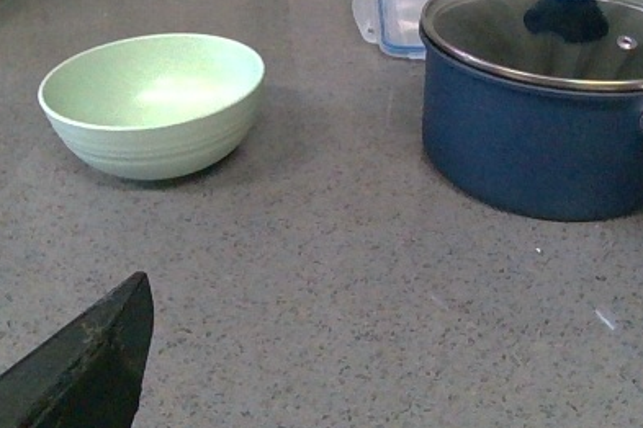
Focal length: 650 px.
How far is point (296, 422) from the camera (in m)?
0.257
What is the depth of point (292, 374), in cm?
27.6
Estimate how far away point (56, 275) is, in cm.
32.9
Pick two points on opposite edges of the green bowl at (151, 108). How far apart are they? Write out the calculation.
Physical span ≈ 12.2 cm
Opposite edges: (41, 107), (257, 107)
Apparent span = 257 - 41 = 216 px
